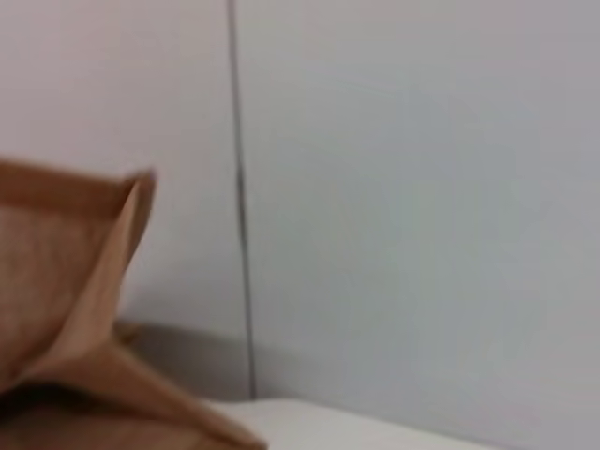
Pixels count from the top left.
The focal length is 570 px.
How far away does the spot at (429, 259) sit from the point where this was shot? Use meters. 0.344 m
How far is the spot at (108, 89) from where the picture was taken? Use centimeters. 40.5 cm
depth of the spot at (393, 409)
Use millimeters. 383 mm
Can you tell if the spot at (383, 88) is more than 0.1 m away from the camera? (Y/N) Y
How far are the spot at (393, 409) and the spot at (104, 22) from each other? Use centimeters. 32.6 cm
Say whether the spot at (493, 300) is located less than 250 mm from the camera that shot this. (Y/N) N
